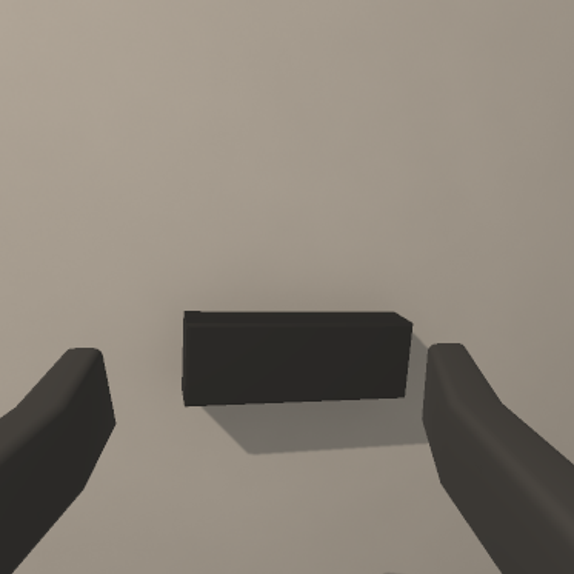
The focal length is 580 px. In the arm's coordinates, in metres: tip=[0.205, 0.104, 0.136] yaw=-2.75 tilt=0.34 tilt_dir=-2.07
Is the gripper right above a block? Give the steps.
Block: pixel (293, 356)
Spot straight below the gripper: (221, 302)
Error right in the picture ≈ 0.021 m
Error up in the picture ≈ -0.015 m
Picture right, in the arm's axes = (cos(yaw), sin(yaw)) = (cos(-2.75), sin(-2.75)) = (-0.924, -0.382)
Picture up, in the arm's axes = (-sin(yaw), cos(yaw)) = (0.382, -0.924)
Move = error right * picture right + error up * picture up = 0.021 * (-0.924, -0.382) + (-0.015) * (0.382, -0.924) = (-0.025, 0.006) m
Goal = tip + move = (0.205, 0.104) + (-0.025, 0.006) = (0.180, 0.110) m
Distance to move = sqrt((-0.025)^2 + 0.006^2) = 0.026 m
Lined up (within 0.02 m)? 0.026 >= 0.02, so no
